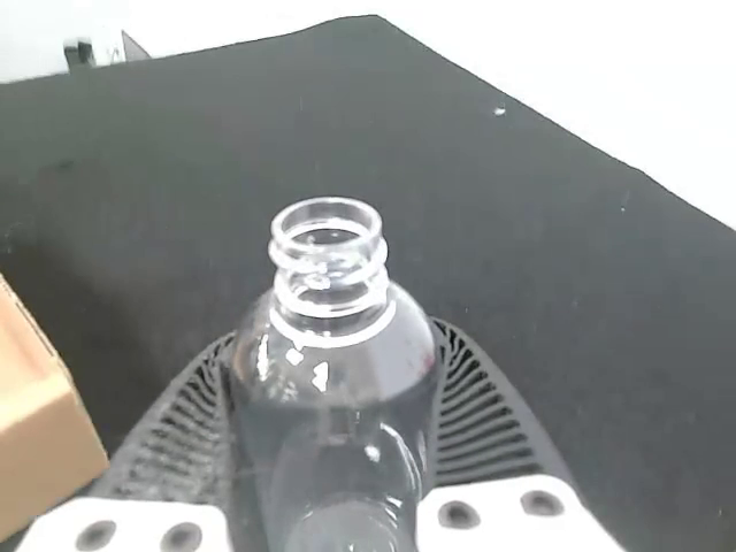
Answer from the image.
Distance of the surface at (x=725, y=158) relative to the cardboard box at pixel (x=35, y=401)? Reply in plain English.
Around 41.8 centimeters.
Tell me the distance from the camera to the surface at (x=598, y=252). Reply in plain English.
The camera is 30.7 centimeters from the surface at (x=598, y=252).
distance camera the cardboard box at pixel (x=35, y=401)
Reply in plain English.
Approximately 14.4 centimeters.
